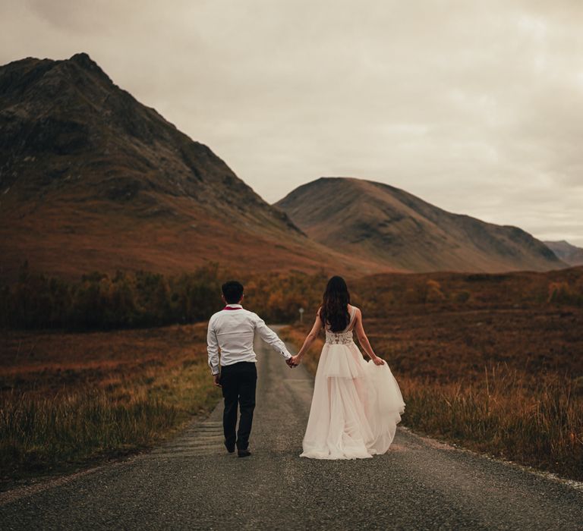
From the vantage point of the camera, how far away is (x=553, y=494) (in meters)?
6.24

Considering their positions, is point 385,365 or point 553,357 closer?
point 385,365

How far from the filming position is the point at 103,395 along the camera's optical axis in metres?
14.2

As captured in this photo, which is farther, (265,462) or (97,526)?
(265,462)

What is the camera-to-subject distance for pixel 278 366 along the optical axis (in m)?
33.8

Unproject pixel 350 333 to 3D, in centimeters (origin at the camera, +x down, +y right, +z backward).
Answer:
(120, 104, -898)

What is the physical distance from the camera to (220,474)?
7.23 metres

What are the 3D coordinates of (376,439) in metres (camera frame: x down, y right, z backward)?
(2.94, 1.43, -8.60)

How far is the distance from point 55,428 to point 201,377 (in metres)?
13.7

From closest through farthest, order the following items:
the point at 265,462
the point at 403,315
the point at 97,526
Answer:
the point at 97,526 → the point at 265,462 → the point at 403,315

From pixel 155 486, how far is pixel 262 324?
312 centimetres

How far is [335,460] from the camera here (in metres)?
8.00

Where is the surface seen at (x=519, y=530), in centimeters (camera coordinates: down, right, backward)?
(259, 223, -497)

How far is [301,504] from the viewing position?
5.81 m

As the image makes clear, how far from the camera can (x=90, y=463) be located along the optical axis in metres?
8.50

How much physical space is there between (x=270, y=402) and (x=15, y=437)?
9586mm

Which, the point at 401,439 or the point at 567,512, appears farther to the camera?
the point at 401,439

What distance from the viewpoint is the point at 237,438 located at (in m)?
9.05

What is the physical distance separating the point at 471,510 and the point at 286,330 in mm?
59474

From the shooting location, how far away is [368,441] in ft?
28.2

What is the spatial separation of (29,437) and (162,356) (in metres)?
37.9

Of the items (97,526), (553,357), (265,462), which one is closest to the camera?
(97,526)

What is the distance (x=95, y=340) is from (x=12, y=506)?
228 feet
